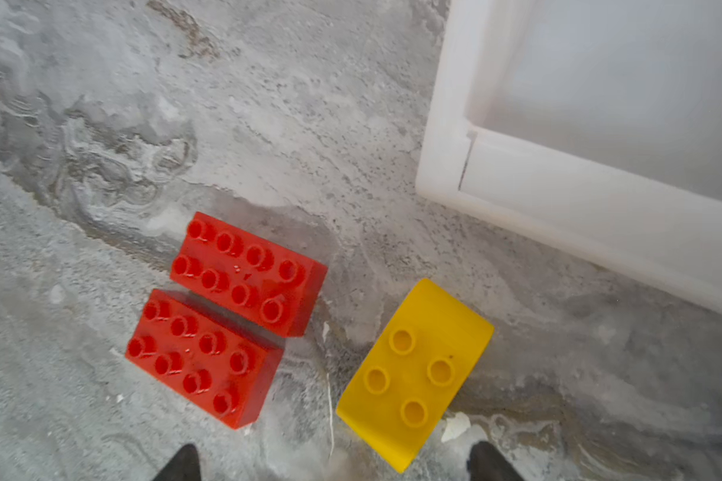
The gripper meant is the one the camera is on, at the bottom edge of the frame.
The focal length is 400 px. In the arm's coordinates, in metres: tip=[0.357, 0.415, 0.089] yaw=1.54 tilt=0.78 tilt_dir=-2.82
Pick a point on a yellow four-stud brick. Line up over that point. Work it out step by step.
Yellow four-stud brick: pixel (414, 376)
Where the gripper would land: (376, 426)
Error right in the picture ~ 0.015 m
Error up in the picture ~ 0.016 m
Picture right, in the arm's axes = (cos(yaw), sin(yaw)) = (cos(1.54), sin(1.54)) = (0.031, 1.000)
Picture up, in the arm's axes = (-sin(yaw), cos(yaw)) = (-1.000, 0.031)
Move = error right * picture right + error up * picture up = 0.015 * (0.031, 1.000) + 0.016 * (-1.000, 0.031) = (-0.016, 0.015) m
Goal = tip + move = (0.357, 0.415) + (-0.016, 0.015) = (0.341, 0.430) m
Length of the move = sqrt((-0.016)**2 + 0.015**2) = 0.022 m
Lined up before the move (within 0.02 m)? 0.022 >= 0.02, so no
